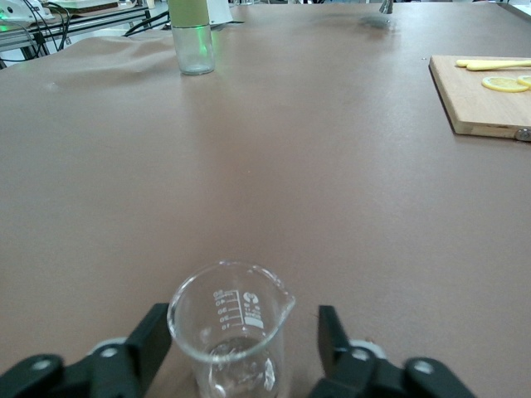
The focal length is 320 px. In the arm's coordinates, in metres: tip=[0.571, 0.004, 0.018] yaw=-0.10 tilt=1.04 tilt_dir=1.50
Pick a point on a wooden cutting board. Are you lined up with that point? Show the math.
Wooden cutting board: at (479, 111)
Spot straight below the gripper: (246, 317)
Error right in the image ≈ 0.274 m
Error up in the image ≈ 0.276 m
Image right, in the arm's axes = (cos(yaw), sin(yaw)) = (cos(-0.10), sin(-0.10)) = (0.995, -0.100)
Image up, in the arm's axes = (-sin(yaw), cos(yaw)) = (0.100, 0.995)
Move = error right × image right + error up × image up = 0.274 × (0.995, -0.100) + 0.276 × (0.100, 0.995) = (0.300, 0.247) m
New position = tip + move = (0.571, 0.004) + (0.300, 0.247) = (0.871, 0.251) m
Distance to move = √(0.300² + 0.247²) = 0.389 m
Lined up (within 0.02 m)? 0.389 ≥ 0.02, so no
